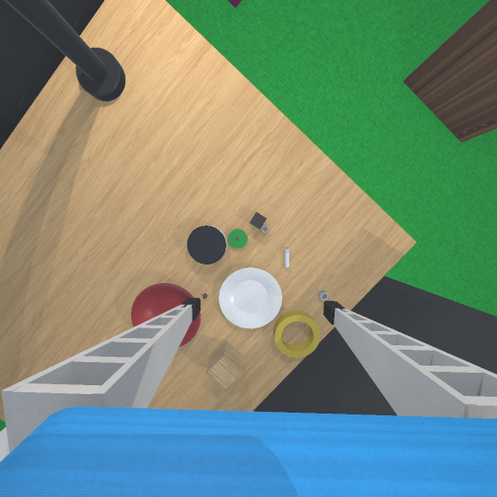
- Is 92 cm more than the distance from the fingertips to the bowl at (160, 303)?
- Yes.
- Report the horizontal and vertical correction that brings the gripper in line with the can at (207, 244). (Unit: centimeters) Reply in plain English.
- The planar move that aligns the end effector with the can at (207, 244) is 10.2 cm left and 2.3 cm up.
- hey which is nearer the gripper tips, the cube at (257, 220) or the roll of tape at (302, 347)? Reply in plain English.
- Looking at the cube at (257, 220) and the roll of tape at (302, 347), the one closer to the robot's fingers is the cube.
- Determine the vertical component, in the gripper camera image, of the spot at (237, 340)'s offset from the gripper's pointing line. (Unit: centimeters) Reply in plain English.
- On the wrist cam picture, the spot at (237, 340) is away from where the fingers aim, vertically, by 21.9 cm down.
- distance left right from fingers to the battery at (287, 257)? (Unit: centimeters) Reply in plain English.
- For the fingers to line up with the battery at (287, 257), the hand should shift 7.6 cm right.
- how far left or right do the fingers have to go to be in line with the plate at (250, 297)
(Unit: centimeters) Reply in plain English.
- I need to move sideways to line up with the plate at (250, 297), and the move is 0.8 cm left.
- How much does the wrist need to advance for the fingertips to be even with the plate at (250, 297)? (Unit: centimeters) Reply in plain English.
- For the fingertips to be even with the plate at (250, 297), the arm must advance 30.4 cm.
